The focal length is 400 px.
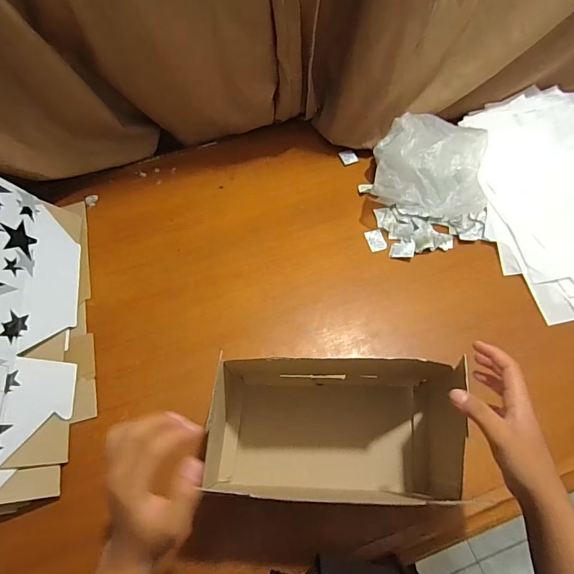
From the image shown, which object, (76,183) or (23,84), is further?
(76,183)

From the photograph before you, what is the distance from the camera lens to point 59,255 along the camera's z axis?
0.643 meters

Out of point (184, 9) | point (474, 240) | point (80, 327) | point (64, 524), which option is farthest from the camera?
point (474, 240)

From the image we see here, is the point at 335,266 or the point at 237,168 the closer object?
the point at 335,266

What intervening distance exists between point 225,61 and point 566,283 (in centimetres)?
64.4

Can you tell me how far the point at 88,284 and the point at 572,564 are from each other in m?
0.696

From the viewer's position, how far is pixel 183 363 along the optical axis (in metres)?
0.589

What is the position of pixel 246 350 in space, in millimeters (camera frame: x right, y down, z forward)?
(-63, 99, 608)

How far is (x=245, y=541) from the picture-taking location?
1.859 feet

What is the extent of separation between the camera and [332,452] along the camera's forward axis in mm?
551

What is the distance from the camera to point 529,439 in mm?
348

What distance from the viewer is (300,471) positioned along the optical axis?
543 mm

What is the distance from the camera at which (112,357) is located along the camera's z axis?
59.3cm

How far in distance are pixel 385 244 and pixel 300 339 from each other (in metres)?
0.230

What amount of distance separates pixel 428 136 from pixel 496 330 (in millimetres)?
325

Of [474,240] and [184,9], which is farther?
[474,240]

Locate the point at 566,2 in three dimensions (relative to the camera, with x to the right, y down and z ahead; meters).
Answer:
(0.455, -0.464, 0.678)

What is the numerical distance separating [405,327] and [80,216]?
596 millimetres

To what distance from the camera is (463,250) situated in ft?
2.287

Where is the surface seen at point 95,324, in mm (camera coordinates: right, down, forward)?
(-305, 61, 623)

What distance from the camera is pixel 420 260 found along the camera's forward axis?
27.22 inches

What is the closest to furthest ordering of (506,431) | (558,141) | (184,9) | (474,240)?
(506,431)
(184,9)
(474,240)
(558,141)

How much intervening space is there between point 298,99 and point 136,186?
1.126ft
